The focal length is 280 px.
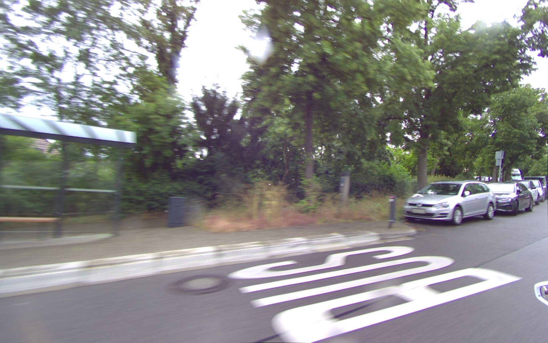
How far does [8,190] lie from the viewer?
8435 mm

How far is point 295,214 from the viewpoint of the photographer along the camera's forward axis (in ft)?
28.3

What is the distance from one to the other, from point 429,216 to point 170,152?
9820 mm

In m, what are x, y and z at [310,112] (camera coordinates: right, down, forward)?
(1.20, -2.07, 9.95)

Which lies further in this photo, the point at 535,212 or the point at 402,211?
the point at 535,212

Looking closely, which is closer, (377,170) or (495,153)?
(377,170)

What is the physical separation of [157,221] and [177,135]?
3602mm

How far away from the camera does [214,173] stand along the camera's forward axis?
38.9 ft

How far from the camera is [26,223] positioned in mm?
8162

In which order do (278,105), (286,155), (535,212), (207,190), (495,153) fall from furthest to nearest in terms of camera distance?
1. (495,153)
2. (286,155)
3. (535,212)
4. (207,190)
5. (278,105)

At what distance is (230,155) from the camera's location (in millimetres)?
12561

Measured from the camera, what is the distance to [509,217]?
10.5 meters

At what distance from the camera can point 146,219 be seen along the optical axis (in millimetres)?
9318

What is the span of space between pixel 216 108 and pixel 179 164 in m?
3.36

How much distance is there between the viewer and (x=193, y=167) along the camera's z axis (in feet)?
37.2

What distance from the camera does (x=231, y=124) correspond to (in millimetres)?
12535

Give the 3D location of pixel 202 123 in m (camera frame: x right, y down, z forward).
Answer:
(-2.96, -1.94, 11.36)

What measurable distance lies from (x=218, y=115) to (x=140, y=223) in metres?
4.83

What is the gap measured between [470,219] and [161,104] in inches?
472

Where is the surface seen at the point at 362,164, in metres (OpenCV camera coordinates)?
(5.87, -0.61, 19.18)

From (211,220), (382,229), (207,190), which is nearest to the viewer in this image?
(382,229)

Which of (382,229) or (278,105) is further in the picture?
(278,105)

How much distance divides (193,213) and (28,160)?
19.3ft
